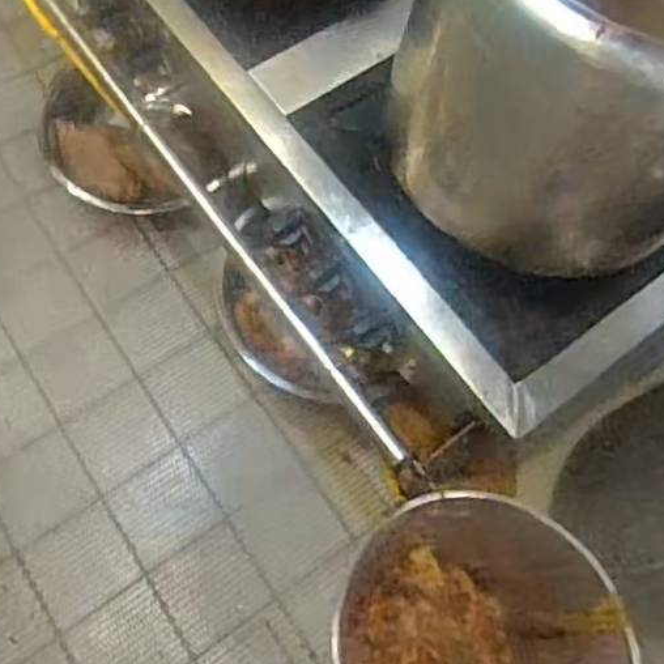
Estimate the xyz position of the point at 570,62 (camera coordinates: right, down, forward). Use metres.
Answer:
(0.226, -0.260, 0.802)

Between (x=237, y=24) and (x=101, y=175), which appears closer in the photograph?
(x=237, y=24)

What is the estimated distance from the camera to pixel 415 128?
1.132 m

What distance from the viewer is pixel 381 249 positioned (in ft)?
3.933

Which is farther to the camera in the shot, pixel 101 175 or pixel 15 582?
pixel 101 175

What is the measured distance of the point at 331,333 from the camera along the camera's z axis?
1243mm

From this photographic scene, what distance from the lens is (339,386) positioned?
1.205 m

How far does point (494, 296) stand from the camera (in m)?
1.224

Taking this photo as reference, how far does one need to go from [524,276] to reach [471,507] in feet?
1.220

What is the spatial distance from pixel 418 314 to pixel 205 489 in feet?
1.668

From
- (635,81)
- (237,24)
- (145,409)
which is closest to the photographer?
(635,81)

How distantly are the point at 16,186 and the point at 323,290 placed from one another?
713 millimetres

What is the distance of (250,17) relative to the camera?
129.4 centimetres

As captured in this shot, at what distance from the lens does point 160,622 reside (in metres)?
1.354

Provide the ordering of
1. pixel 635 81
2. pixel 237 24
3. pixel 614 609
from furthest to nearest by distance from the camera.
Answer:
1. pixel 237 24
2. pixel 614 609
3. pixel 635 81

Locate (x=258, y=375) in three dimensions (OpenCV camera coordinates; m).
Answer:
(-0.132, 0.072, 1.474)

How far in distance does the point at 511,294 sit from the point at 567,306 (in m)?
0.075

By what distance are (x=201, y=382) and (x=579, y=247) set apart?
68.0cm

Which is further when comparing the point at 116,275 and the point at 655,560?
the point at 116,275

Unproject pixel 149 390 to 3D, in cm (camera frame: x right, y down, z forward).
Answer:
(-32.0, 9.9, 145.3)

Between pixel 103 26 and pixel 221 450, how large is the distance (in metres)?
0.769

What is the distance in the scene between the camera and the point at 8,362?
144.0 cm

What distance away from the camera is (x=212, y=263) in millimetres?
1561
